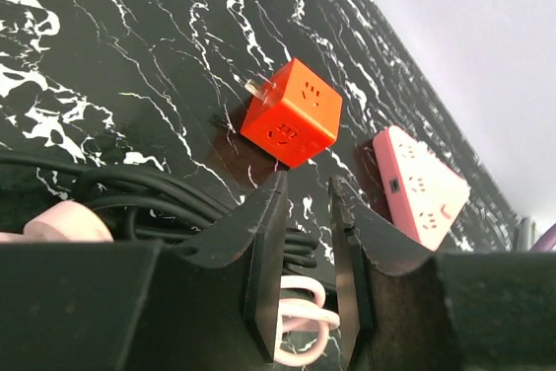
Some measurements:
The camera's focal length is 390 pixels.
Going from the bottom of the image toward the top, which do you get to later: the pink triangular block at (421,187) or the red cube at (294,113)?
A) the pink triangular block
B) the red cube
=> B
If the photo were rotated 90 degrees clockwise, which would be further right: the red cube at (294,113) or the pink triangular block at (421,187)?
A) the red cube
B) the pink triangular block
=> A
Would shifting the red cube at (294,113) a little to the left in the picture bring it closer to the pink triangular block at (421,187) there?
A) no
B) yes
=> A
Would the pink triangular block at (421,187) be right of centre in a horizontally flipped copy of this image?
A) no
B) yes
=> A
